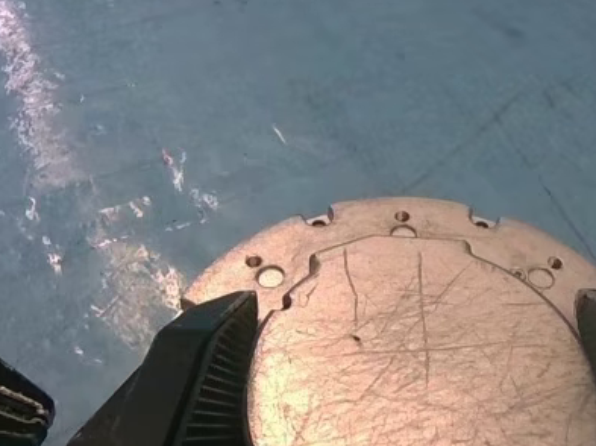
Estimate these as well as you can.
The lid located at column 425, row 411 or the spot at pixel column 184, row 199: which one is nearer the camera?
=> the lid located at column 425, row 411
I need to know: is the spot at pixel column 122, row 73 over 10 centimetres from the camera? Return a boolean.
=> true
Going by depth from the camera, is the spot at pixel column 298, row 337 the nearer one relative to the spot at pixel column 169, row 116? Return a boolean.
=> true
what is distance of the spot at pixel column 393, row 15 to the camera
=> 24.2 centimetres
Camera-to-spot at pixel column 519, row 184 range?
=> 18.3 centimetres
